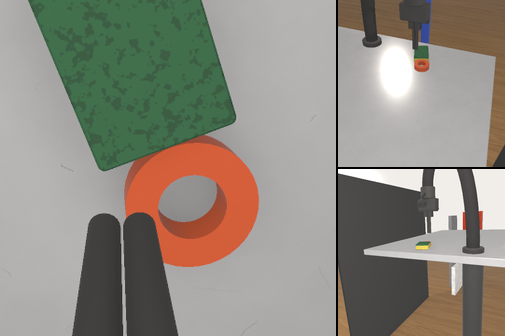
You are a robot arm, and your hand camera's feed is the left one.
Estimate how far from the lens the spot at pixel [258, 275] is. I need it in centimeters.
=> 24.3 centimeters
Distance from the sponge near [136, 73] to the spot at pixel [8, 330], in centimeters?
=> 15.9 centimeters
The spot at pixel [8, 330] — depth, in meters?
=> 0.234 meters
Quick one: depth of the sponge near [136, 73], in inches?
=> 6.9 inches
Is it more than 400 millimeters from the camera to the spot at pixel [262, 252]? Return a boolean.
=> false
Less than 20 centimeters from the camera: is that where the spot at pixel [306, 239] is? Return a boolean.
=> false
